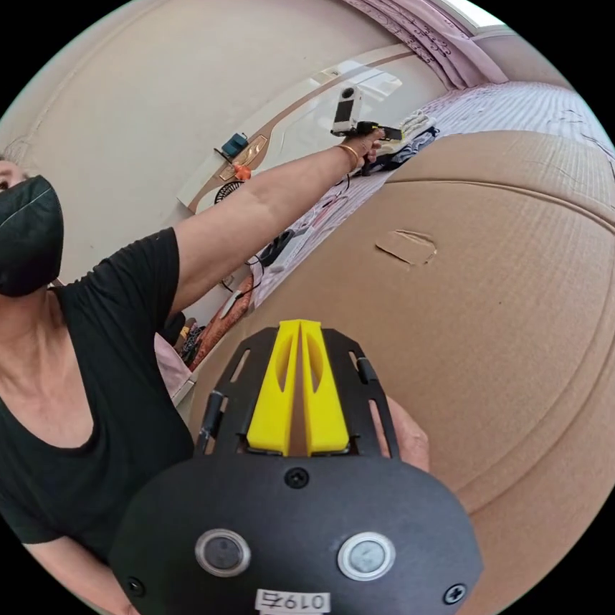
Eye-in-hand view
Question: For point <398, 274> and point <383, 175>, which is farther from the camera?
Answer: Point <383, 175>.

Question: What distance separates point <152, 216> from the camera?
Answer: 0.845 meters.

Question: What's the distance to point <341, 271> from the camera position?
Answer: 0.244 meters.

Question: How far is point <357, 200> from me, looking through this camera?
Answer: 0.422 meters.

Question: Between point <374, 355> and point <459, 387>, which is at greater depth?
Answer: Point <374, 355>.

